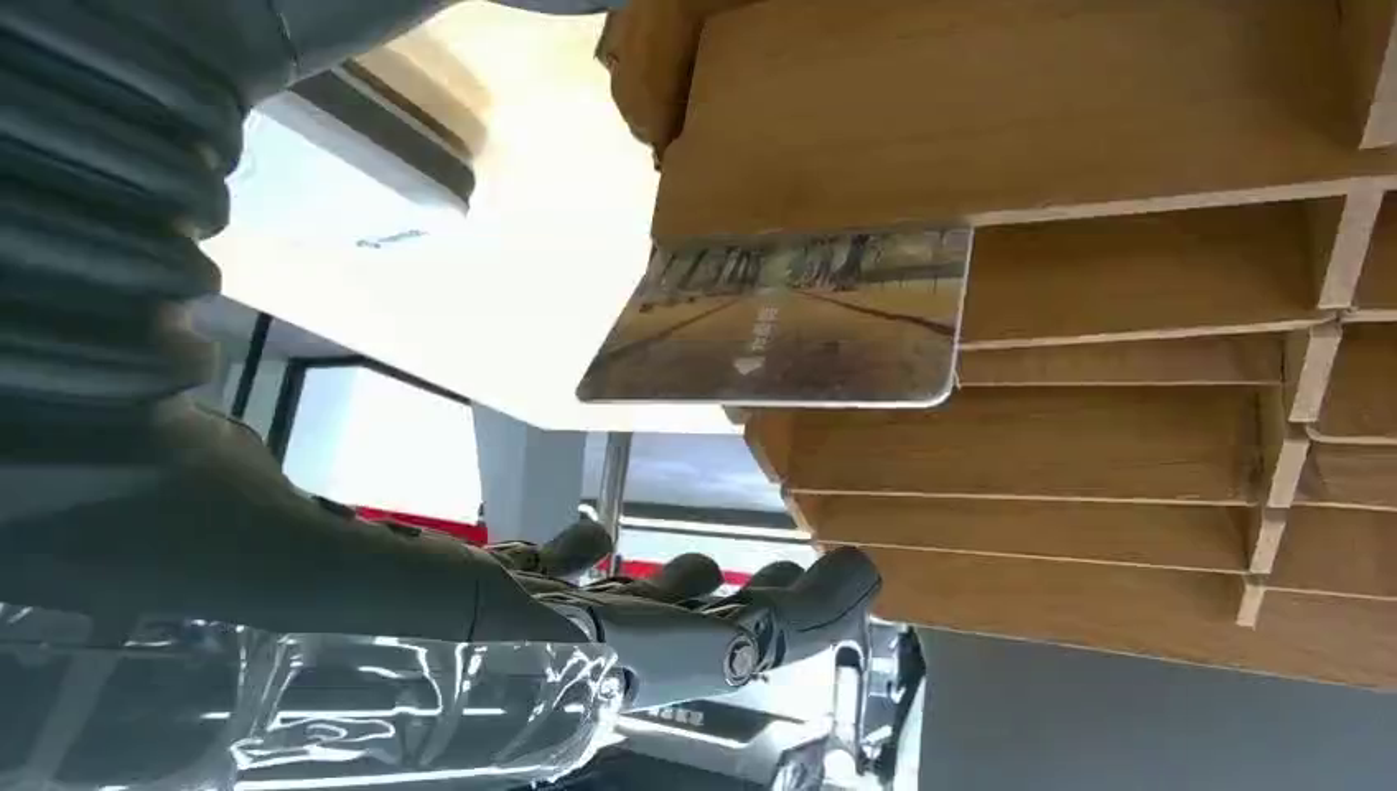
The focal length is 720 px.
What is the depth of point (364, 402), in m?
3.387
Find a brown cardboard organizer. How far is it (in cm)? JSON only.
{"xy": [1055, 116], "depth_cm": 10.7}
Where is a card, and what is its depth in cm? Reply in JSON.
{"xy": [793, 318], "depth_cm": 10.6}
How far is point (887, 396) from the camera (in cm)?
9.0
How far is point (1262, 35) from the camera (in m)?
0.098
